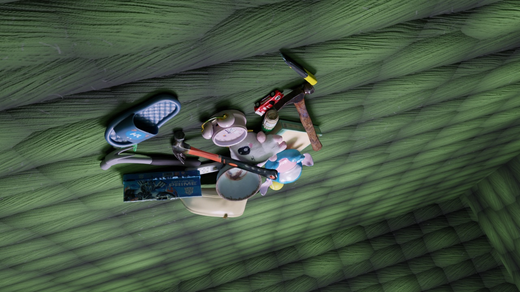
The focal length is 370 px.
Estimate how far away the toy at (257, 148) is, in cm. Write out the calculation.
Opposite edges: (229, 148), (286, 145)
Physical size across the view ≈ 18.1 cm
Size in pixels = √((286 − 229)² + (148 − 145)²) = 57 px
Distance from the camera = focal length × physical size / size in pixels = 370 × 18.1 / 57 = 117.5 cm
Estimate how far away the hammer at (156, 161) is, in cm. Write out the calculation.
Opposite edges: (100, 164), (200, 161)
Physical size across the view ≈ 30.7 cm
Size in pixels = √((200 − 100)² + (164 − 161)²) = 100 px
Distance from the camera = focal length × physical size / size in pixels = 370 × 30.7 / 100 = 113.6 cm
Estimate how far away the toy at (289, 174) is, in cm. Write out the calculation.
Opposite edges: (260, 185), (313, 162)
Physical size across the view ≈ 20.2 cm
Size in pixels = √((313 − 260)² + (185 − 162)²) = 58 px
Distance from the camera = focal length × physical size / size in pixels = 370 × 20.2 / 58 = 128.9 cm
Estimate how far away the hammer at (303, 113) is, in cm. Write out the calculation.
Opposite edges: (276, 102), (321, 148)
Physical size across the view ≈ 20.0 cm
Size in pixels = √((321 − 276)² + (148 − 102)²) = 64 px
Distance from the camera = focal length × physical size / size in pixels = 370 × 20.0 / 64 = 115.6 cm
